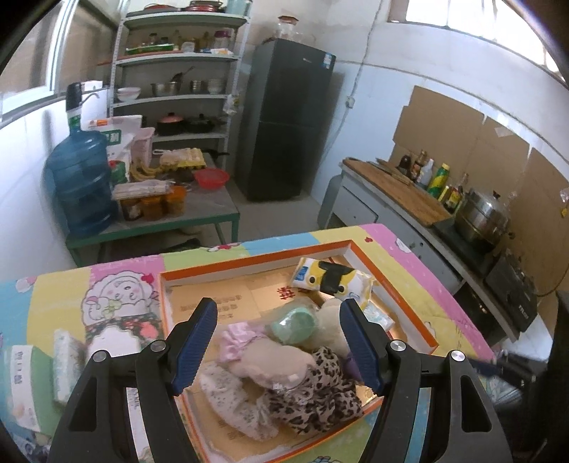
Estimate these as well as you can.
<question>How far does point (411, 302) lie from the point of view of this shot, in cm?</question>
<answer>31.2 cm</answer>
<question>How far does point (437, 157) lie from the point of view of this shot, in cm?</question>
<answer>102.5 cm</answer>
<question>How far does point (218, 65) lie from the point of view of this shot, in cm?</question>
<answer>142.9 cm</answer>
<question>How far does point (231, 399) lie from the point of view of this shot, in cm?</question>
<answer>14.7 cm</answer>
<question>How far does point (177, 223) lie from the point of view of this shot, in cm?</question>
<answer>81.0 cm</answer>
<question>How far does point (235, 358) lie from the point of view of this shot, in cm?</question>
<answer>17.2 cm</answer>
